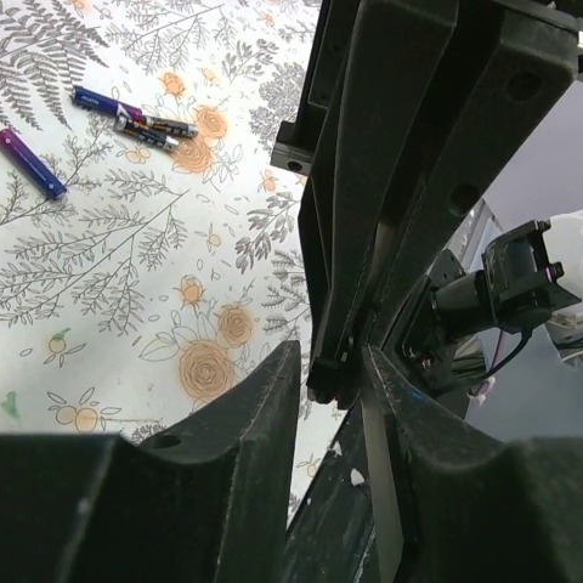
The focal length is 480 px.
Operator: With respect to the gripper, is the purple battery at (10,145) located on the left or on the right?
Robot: left
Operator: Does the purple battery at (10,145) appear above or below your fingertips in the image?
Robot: above
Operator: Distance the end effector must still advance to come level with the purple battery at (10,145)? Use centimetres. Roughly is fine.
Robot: 14 cm
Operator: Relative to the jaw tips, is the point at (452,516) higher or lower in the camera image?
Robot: lower
